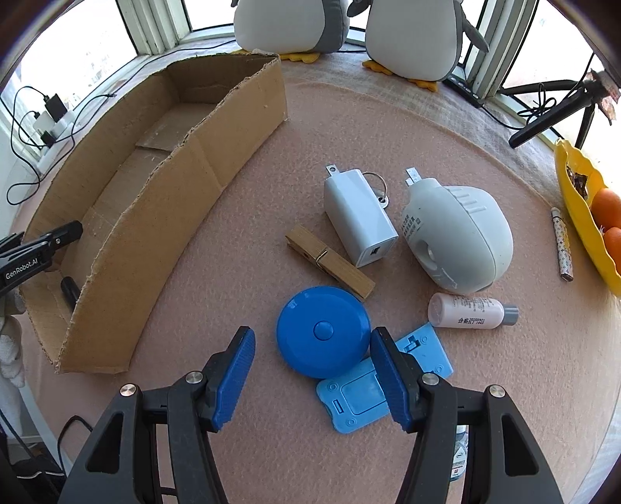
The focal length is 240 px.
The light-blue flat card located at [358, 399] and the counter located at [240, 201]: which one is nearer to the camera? light-blue flat card
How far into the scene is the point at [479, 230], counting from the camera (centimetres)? 9.5
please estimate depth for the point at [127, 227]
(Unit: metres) 0.089
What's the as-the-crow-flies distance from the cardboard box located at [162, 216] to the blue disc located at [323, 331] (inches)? 4.2
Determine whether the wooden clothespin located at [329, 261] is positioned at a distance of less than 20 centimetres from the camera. yes
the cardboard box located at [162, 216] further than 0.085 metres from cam yes
